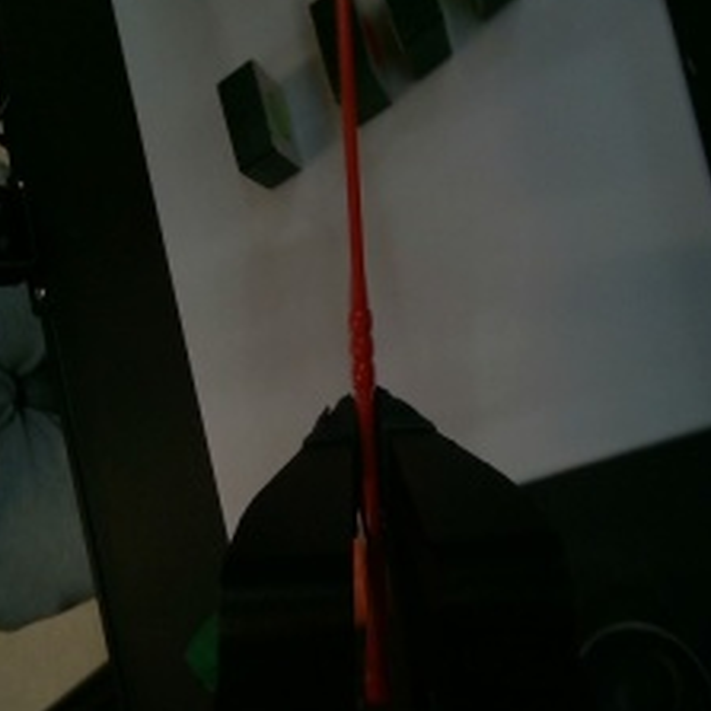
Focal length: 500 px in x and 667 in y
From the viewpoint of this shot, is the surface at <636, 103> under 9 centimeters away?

No

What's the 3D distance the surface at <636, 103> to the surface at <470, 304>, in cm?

Approximately 9.7 centimeters

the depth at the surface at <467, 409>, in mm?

Approximately 247 millimeters

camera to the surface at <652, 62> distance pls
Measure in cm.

Approximately 22.1 centimeters

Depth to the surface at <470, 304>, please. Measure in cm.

Approximately 24.6 centimeters

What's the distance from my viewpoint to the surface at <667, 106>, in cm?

Approximately 21.9 centimeters

